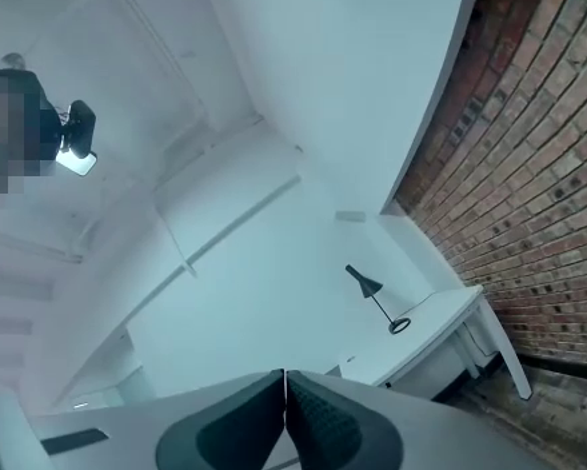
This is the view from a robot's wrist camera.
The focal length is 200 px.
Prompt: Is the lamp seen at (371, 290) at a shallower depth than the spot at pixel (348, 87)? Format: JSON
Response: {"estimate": false}

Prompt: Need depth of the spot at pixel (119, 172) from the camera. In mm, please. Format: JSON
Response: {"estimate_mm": 1567}

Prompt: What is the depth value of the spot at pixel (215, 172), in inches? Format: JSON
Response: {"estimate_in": 70.7}

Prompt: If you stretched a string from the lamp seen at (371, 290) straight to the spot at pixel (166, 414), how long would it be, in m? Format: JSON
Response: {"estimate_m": 1.151}

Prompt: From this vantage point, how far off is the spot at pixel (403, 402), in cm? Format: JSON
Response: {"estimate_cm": 5.5}

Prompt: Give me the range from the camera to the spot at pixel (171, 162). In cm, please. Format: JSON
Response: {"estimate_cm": 189.3}

